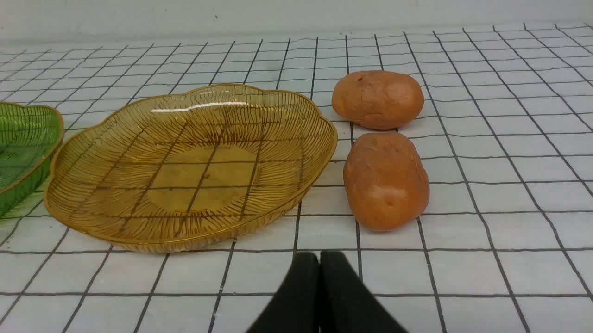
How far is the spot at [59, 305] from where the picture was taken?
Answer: about 29.3 cm
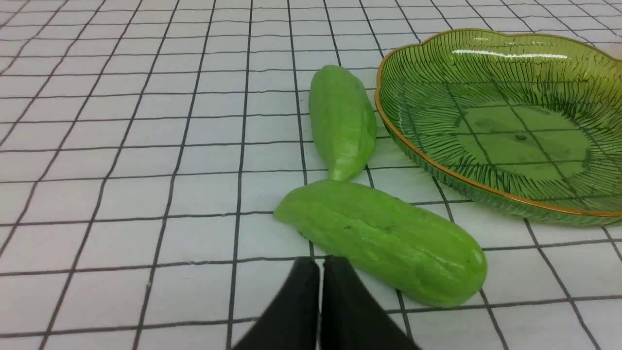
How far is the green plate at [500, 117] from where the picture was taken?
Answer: about 39.6 cm
